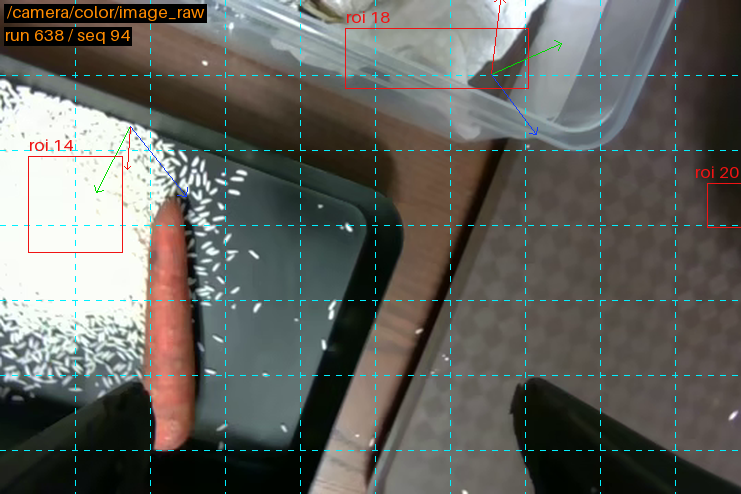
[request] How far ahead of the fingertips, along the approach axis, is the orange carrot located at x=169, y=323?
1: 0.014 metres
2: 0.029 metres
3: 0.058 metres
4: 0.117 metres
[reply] 4
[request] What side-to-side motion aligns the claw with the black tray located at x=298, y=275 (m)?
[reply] Left: 0.017 metres
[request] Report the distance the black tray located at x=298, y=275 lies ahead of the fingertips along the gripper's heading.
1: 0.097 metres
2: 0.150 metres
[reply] 2
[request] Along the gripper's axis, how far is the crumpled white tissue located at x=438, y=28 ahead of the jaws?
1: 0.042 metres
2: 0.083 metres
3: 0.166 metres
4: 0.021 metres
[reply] 3
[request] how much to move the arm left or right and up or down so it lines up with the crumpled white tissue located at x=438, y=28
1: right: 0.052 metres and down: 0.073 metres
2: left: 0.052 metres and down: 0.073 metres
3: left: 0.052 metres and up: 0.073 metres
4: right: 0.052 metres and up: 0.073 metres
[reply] 4
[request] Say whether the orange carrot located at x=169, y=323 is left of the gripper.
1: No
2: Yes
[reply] 2
